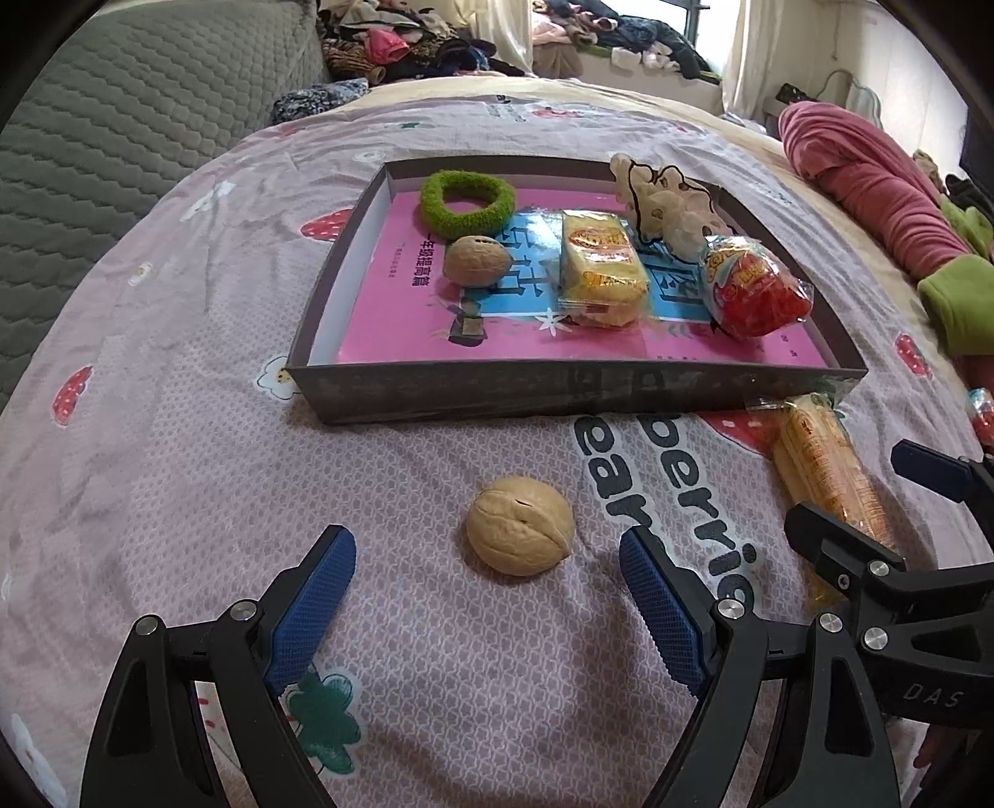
estimated depth of the dark shallow tray	5.8 in.
the loose walnut physical width	1.3 in.
the yellow snack pack at (602, 268) distance from lens	6.8 in.
line length the beige scrunchie at (666, 198) to the red snack pack at (753, 292)	3.5 in.
camera proximity the beige scrunchie vs the loose walnut	The loose walnut.
